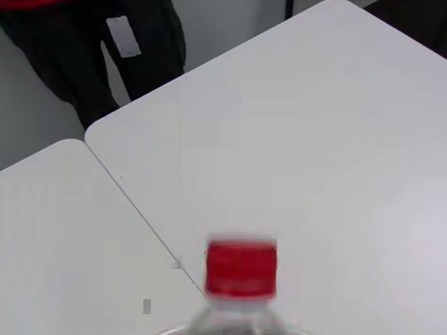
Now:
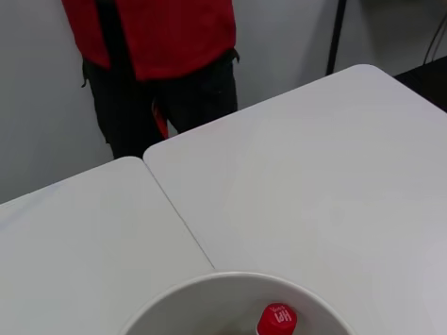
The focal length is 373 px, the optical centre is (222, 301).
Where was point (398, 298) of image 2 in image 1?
[403, 287]
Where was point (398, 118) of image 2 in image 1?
[380, 63]
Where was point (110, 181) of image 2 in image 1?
[48, 172]
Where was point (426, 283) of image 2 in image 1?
[433, 265]
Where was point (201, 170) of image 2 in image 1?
[156, 148]
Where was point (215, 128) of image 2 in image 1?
[167, 93]
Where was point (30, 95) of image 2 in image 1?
out of view
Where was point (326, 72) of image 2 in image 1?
[286, 10]
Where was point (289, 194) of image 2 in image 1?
[264, 169]
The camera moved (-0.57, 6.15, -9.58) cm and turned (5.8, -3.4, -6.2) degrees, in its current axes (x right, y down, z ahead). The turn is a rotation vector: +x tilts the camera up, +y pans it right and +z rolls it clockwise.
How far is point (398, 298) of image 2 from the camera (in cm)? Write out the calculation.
Same point in image 1: (403, 287)
Lens distortion: small
Without the rotation = (403, 287) rotated by (-5.8, 3.4, 6.2) degrees = (430, 346)
Disparity in y = 346 - 298 = 48 px
Pixels from centre = 346 - 301 = 45 px
Depth = (focal length * move down - pixels from centre * move ahead) / disparity = (373 * 6.15 - 45 * (-9.58)) / 48 = (2293.95 - (-431.1)) / 48 = 2725.05 / 48 = 56.8 cm
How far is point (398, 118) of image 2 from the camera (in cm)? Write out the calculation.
Same point in image 1: (380, 63)
Lens distortion: too large to triangulate
Estimated depth ≈ 77.8 cm
